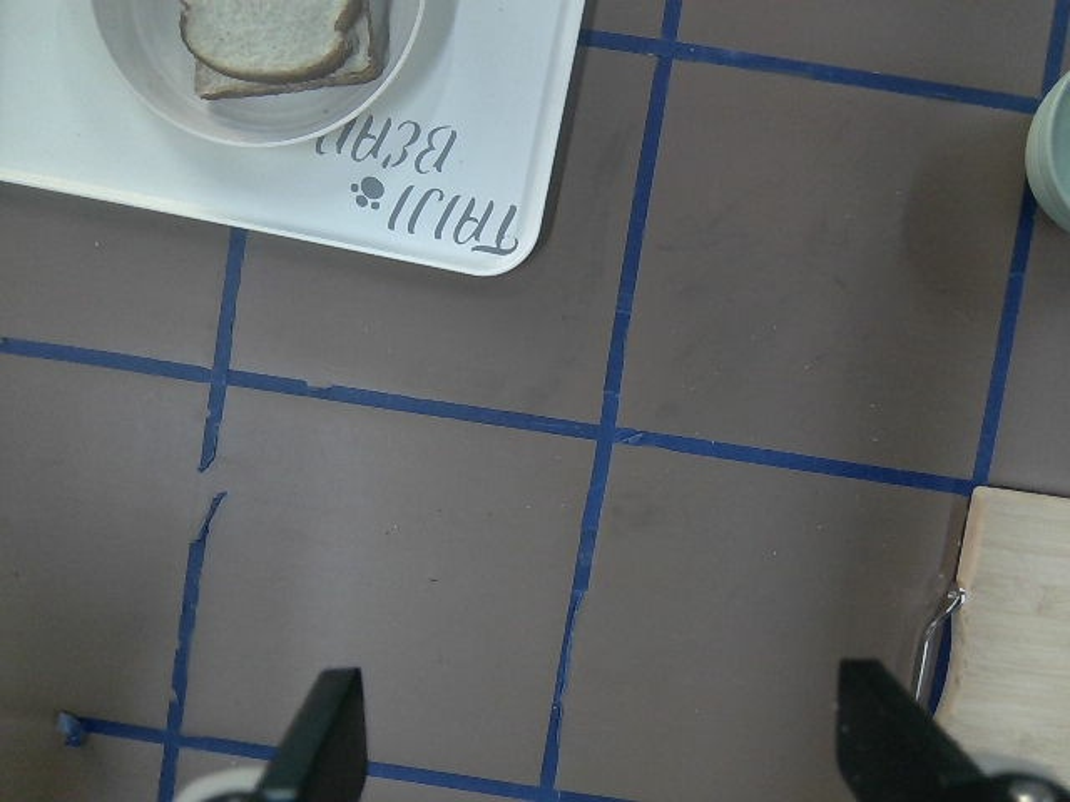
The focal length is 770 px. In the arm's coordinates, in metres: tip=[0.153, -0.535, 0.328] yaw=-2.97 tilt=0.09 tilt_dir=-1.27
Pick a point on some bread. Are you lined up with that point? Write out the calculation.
Bread: pixel (251, 40)
Where the gripper would land: (566, 491)
Error right in the picture ≈ -0.176 m
Error up in the picture ≈ 0.268 m
Picture right, in the arm's axes = (cos(yaw), sin(yaw)) = (cos(-2.97), sin(-2.97)) = (-0.985, -0.171)
Picture up, in the arm's axes = (-sin(yaw), cos(yaw)) = (0.171, -0.985)
Move = error right × picture right + error up × picture up = -0.176 × (-0.985, -0.171) + 0.268 × (0.171, -0.985) = (0.219, -0.234) m
New position = tip + move = (0.153, -0.535) + (0.219, -0.234) = (0.372, -0.769) m
Distance to move = √(0.219² + (-0.234)²) = 0.320 m
Lined up (within 0.02 m)? 0.320 ≥ 0.02, so no
